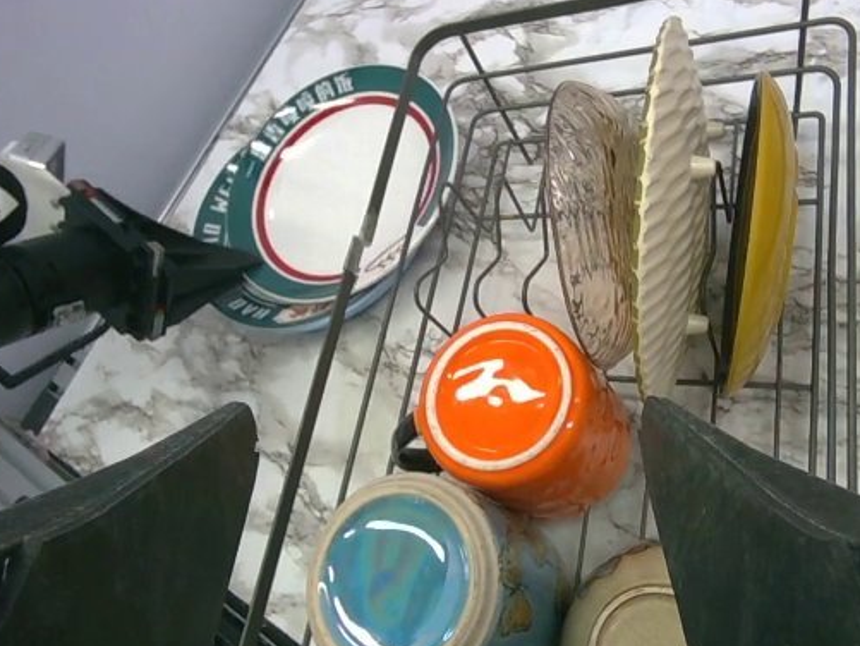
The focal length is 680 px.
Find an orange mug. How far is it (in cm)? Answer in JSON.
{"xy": [515, 414], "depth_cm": 29.4}
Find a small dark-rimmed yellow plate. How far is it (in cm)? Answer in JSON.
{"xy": [764, 229], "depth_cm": 25.1}
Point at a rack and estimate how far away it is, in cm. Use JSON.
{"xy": [814, 406], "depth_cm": 33.7}
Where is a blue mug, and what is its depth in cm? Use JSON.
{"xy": [436, 598], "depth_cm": 24.6}
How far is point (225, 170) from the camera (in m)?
0.559
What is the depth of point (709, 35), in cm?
47.1
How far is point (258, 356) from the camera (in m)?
0.527
